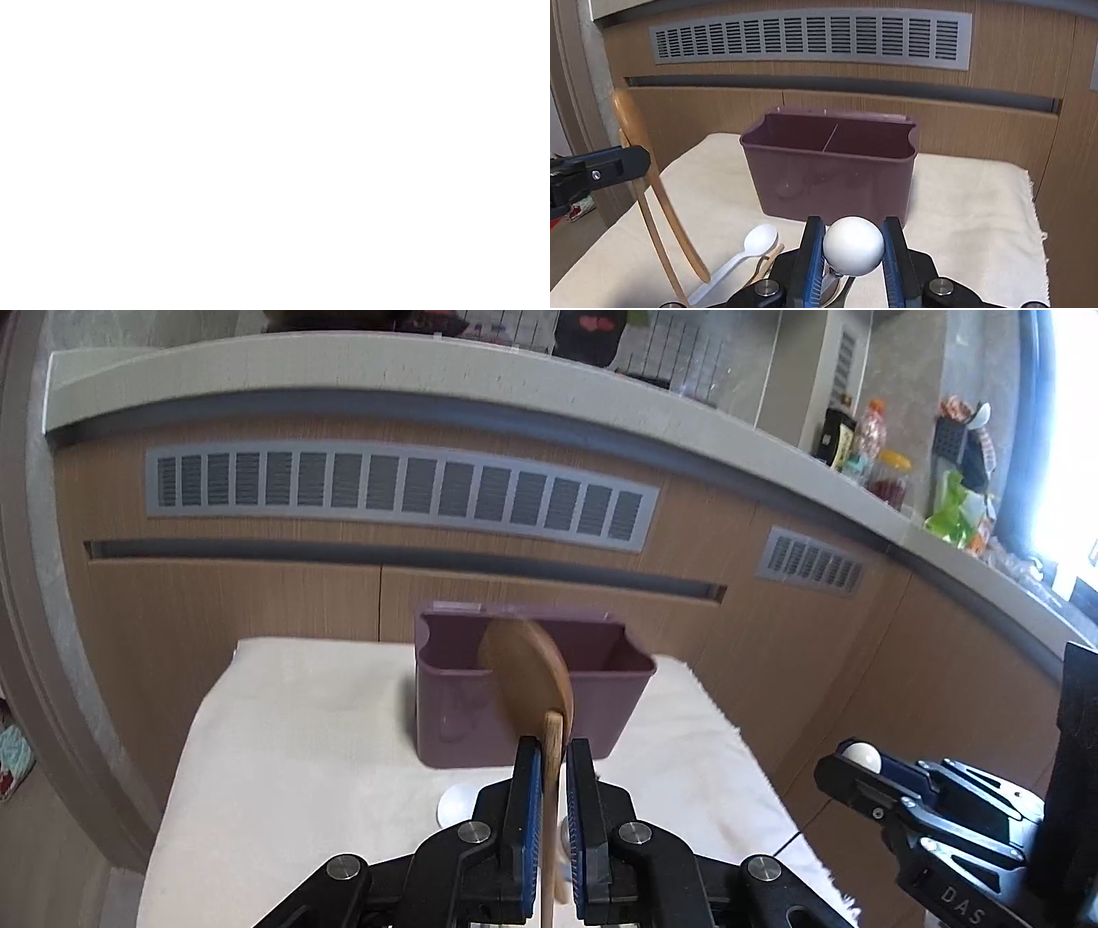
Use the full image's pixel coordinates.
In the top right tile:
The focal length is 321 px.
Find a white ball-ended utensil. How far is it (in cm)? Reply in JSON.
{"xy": [852, 246], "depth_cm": 10.4}
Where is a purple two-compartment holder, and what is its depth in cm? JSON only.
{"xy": [834, 174], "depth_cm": 32.4}
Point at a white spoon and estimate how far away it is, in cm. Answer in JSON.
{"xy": [750, 251], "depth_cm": 33.4}
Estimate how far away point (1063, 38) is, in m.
0.36
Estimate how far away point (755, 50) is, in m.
0.50
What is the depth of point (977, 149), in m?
0.47
